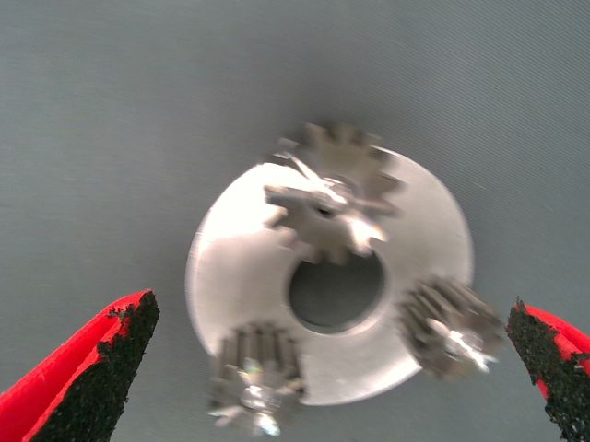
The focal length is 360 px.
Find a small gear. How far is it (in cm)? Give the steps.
Position in the image: (333, 215)
Edge pixels: (264, 188), (382, 197)
Size in pixels = sqrt((382 - 264)^2 + (197 - 188)^2) = 118 px
Actual size ≈ 4.1 cm
Distance = focal length * actual size / size in pixels = 360 * 4.1 / 118 = 12.5 cm
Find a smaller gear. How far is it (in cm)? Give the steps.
Position in the image: (256, 379)
Edge pixels: (215, 375), (302, 384)
Size in pixels = sqrt((302 - 215)^2 + (384 - 375)^2) = 87 px
Actual size ≈ 3.7 cm
Distance = focal length * actual size / size in pixels = 360 * 3.7 / 87 = 15.3 cm
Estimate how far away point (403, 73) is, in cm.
15.4
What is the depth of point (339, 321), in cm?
18.1
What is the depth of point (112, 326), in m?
0.079
